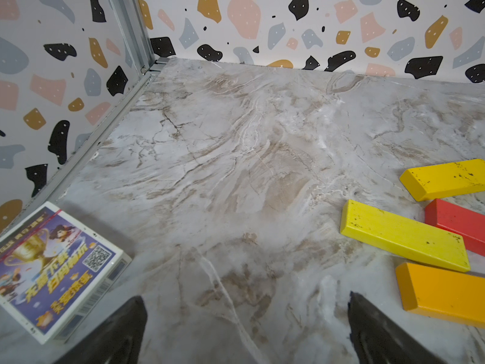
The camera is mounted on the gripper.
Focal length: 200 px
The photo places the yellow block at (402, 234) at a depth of 16.4 cm.
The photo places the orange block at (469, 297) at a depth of 13.5 cm.
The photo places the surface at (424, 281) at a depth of 14.3 cm.
